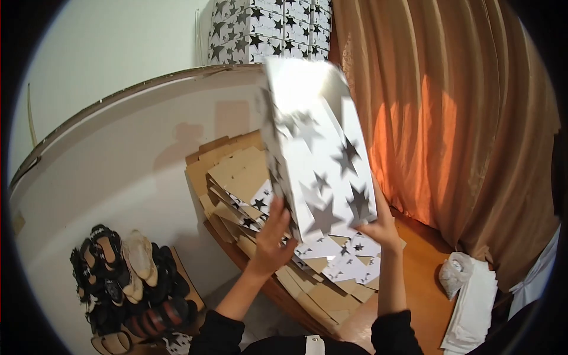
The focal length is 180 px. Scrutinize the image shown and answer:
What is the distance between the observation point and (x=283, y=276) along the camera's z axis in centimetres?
60.4

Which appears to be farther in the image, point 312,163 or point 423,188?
point 423,188

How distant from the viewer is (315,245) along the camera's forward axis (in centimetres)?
61.2

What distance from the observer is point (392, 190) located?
89.3cm

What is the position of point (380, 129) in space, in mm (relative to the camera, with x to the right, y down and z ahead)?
(446, -223, 786)

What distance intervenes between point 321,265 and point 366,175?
0.429m

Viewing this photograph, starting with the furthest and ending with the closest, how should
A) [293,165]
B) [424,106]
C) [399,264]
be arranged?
[424,106]
[399,264]
[293,165]

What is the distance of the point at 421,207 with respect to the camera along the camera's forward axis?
2.380 feet

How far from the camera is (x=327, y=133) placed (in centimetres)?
25.9

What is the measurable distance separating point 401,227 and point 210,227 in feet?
3.091

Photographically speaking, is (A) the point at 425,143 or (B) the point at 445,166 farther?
(A) the point at 425,143

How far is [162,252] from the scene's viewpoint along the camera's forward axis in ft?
2.189

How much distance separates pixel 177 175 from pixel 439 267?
4.141 feet

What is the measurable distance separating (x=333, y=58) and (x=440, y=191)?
78.6 centimetres

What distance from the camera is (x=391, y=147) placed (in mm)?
760

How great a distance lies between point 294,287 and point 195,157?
68.2 centimetres

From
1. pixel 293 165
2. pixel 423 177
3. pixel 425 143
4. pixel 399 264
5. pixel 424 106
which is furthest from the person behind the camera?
pixel 423 177

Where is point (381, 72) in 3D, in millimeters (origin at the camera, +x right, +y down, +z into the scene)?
(411, -453, 632)

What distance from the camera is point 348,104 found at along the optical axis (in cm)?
27.9

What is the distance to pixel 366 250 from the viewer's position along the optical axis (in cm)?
63.8

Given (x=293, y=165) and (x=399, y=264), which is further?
(x=399, y=264)

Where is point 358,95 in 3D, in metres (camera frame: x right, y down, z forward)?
(0.310, -0.354, 0.710)

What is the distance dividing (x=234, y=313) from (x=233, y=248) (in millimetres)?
492
